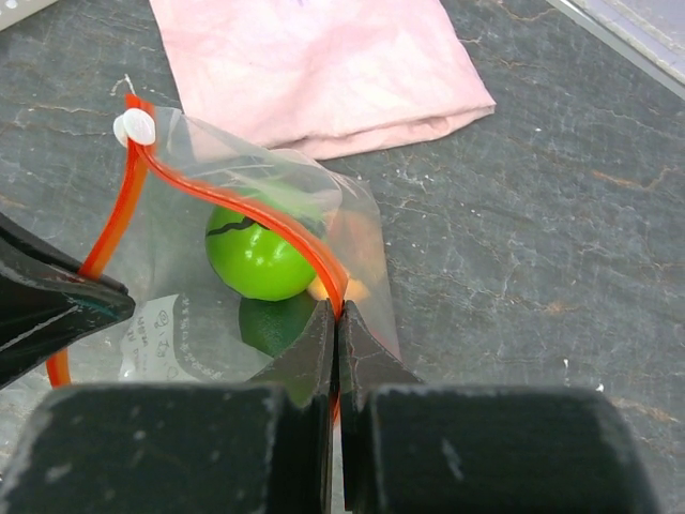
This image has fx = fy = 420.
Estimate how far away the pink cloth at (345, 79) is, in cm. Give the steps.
Real size ~ 30.5 cm
Edges: (176, 79), (480, 79)
Apparent size = 480 - 176 = 304 px
Distance = focal length * real size / apparent size = 420 * 30.5 / 304 = 42.1 cm
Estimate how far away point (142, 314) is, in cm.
35.4
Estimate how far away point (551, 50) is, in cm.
49.0
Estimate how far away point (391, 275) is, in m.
0.407
